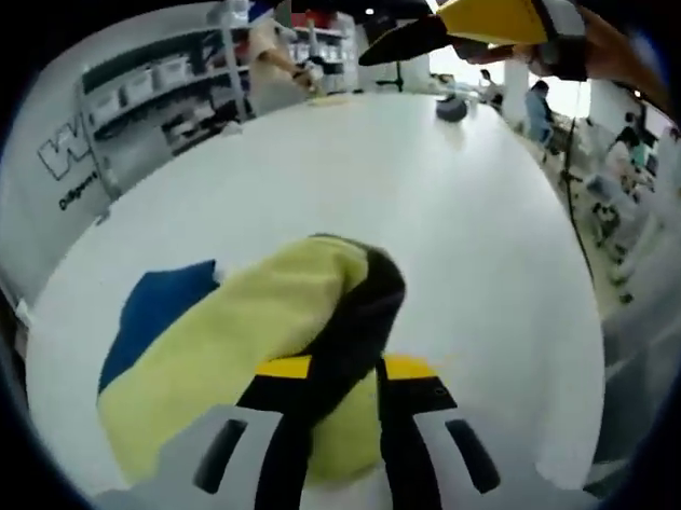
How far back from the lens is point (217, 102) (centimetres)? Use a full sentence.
Relative to the camera, point (217, 102) sits at a depth of 206.5 centimeters.
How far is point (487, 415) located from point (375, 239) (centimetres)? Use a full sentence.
A straight line from point (487, 415) to point (375, 239) would be 17.1 centimeters long.
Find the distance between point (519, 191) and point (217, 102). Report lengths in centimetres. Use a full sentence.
Measured in 3D, the distance from point (519, 191) to point (217, 102) is 309.9 centimeters.
